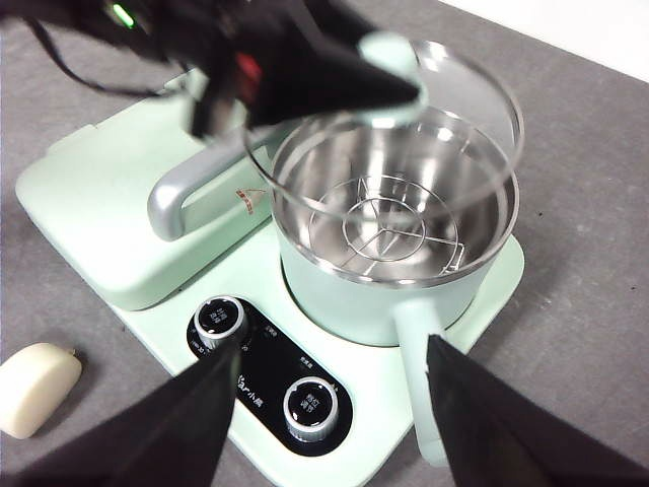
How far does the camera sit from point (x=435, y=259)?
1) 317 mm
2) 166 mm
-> 1)
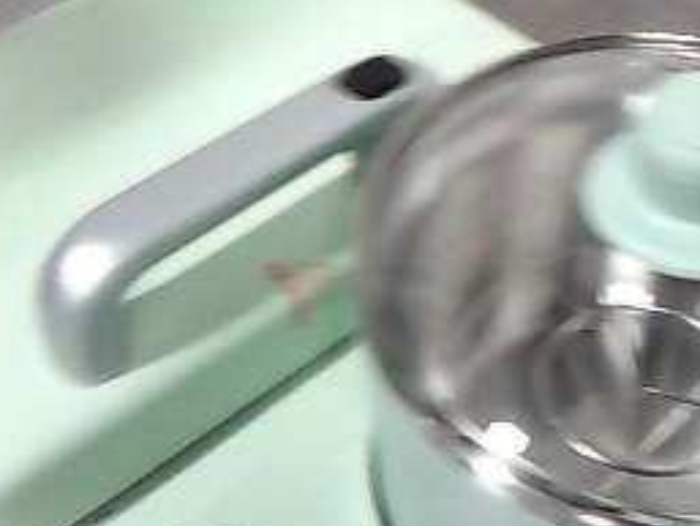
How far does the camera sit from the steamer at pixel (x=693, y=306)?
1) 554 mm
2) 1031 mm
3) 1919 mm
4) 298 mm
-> 4)
